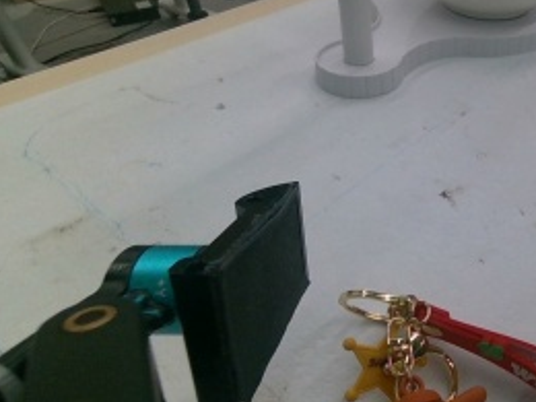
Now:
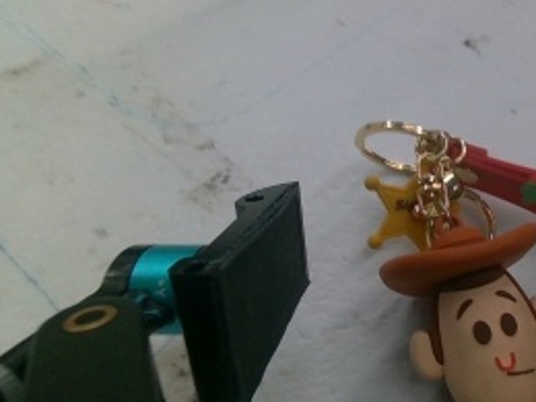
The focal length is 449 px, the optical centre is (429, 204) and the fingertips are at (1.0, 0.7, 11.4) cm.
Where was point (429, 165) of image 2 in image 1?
[399, 327]
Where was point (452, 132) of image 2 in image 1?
[419, 295]
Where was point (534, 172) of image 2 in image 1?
[488, 333]
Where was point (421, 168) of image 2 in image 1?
[391, 330]
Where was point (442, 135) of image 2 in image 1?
[409, 300]
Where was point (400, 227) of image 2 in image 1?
[373, 382]
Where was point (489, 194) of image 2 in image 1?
[454, 345]
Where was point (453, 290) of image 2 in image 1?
out of view
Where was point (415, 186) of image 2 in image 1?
[386, 347]
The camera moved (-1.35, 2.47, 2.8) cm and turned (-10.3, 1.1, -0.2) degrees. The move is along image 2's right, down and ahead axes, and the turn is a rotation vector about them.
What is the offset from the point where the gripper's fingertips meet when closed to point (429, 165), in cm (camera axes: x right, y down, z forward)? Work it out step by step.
In image 1: (399, 327)
Lens distortion: small
Corrected for the turn = (399, 327) rotated by (10.3, -1.1, 0.2) degrees = (391, 243)
Disparity in y = 243 - 165 = 78 px
Pixels from centre = 243 - 204 = 39 px
Depth = (focal length * move down - pixels from centre * move ahead) / disparity = (449 * 2.47 - 39 * 2.8) / 78 = (1109.03 - 109.2) / 78 = 999.83 / 78 = 12.8 cm
Right of the camera = (x - centre x) * depth / focal length = (429 - 429) * 12.8 / 449 = 0.0 cm
Down from the camera = (y - centre y) * depth / focal length = (165 - 204) * 12.8 / 449 = -1.1 cm
From the fingertips = (right, down, depth) - fingertips = (0.0, -1.1, 12.8) - (1.0, 0.7, 11.4) = (-1.0, -1.8, 1.4) cm
Between the fingers? no
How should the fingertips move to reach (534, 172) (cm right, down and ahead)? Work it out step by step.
In image 1: (488, 333)
Lens distortion: small
Corrected for the turn = (488, 333) rotated by (10.3, -1.1, 0.2) degrees = (477, 249)
Disparity in y = 249 - 172 = 77 px
Pixels from centre = 249 - 204 = 45 px
Depth = (focal length * move down - pixels from centre * move ahead) / disparity = (449 * 2.47 - 45 * 2.8) / 77 = (1109.03 - 126) / 77 = 983.03 / 77 = 12.8 cm
Right of the camera = (x - centre x) * depth / focal length = (534 - 429) * 12.8 / 449 = 3.0 cm
Down from the camera = (y - centre y) * depth / focal length = (172 - 204) * 12.8 / 449 = -0.9 cm
From the fingertips = (right, down, depth) - fingertips = (3.0, -0.9, 12.8) - (1.0, 0.7, 11.4) = (2.0, -1.6, 1.4) cm
Between the fingers? no
